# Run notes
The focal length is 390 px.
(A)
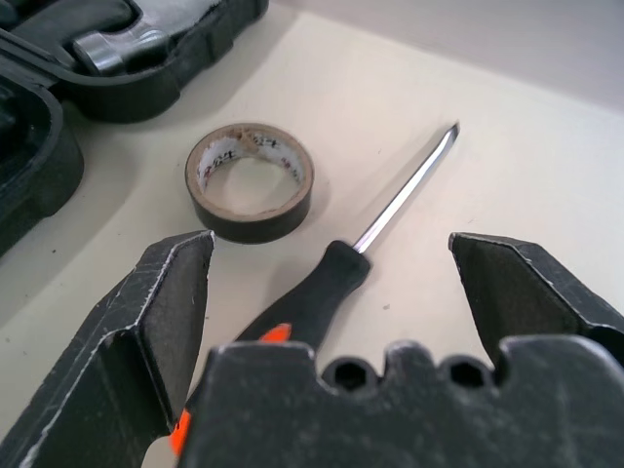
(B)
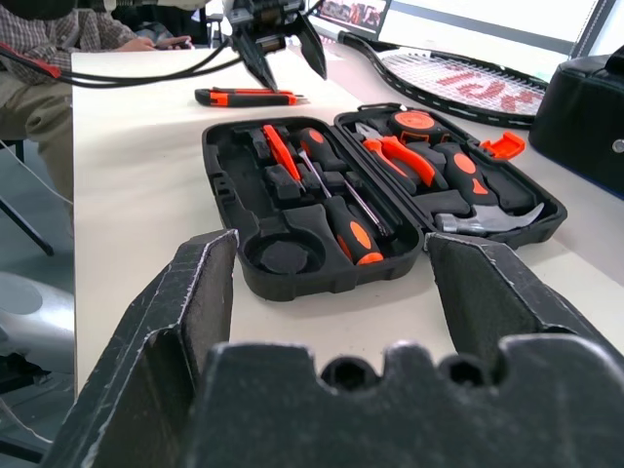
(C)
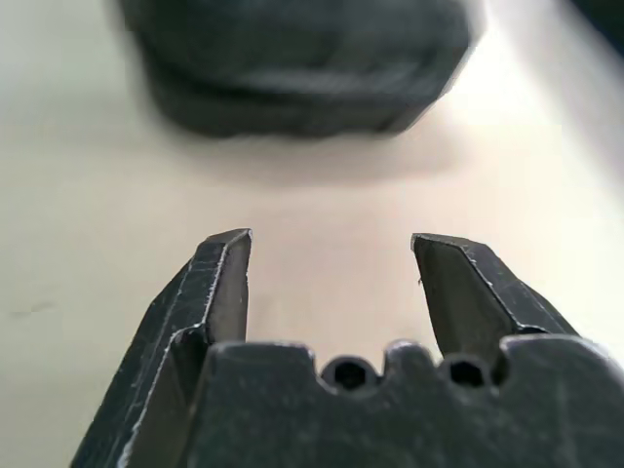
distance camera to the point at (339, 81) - 14.9 centimetres
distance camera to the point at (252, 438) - 4.7 centimetres
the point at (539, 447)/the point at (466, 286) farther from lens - the point at (466, 286)
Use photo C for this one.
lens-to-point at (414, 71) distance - 15.7 centimetres
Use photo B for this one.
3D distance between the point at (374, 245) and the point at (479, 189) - 13.1 centimetres
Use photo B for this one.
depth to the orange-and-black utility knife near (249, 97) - 52.8 centimetres
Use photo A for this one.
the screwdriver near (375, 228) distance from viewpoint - 16.4 centimetres
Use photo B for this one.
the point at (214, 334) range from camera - 7.5 centimetres
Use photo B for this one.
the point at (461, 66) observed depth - 73.1 centimetres
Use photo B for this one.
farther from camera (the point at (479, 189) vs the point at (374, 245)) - the point at (479, 189)
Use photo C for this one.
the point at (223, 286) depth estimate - 7.3 centimetres
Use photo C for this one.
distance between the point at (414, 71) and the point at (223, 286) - 12.7 centimetres
